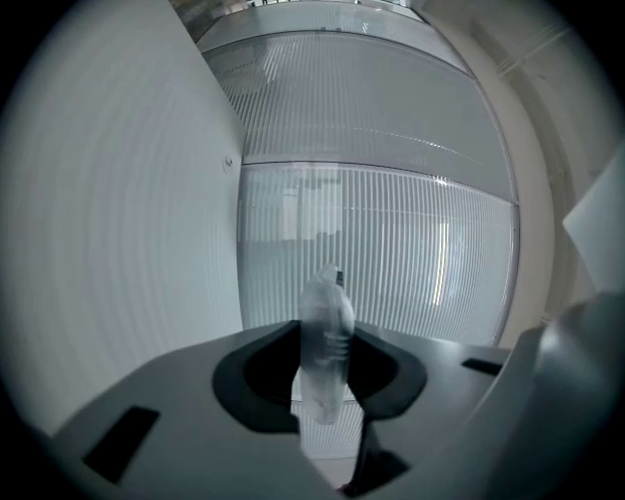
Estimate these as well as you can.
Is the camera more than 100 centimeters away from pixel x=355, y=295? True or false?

False.

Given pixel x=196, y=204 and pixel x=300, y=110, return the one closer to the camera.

Of pixel x=300, y=110 and pixel x=196, y=204, the one nearer the lens is pixel x=196, y=204.

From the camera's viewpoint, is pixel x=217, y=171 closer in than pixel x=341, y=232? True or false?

True.

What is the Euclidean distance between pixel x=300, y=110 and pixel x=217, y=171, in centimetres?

The distance separating pixel x=300, y=110 and pixel x=217, y=171 is roughly 38.5 centimeters.

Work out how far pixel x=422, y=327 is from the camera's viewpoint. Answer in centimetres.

The estimated depth of pixel x=422, y=327 from the camera is 52.8 centimeters.

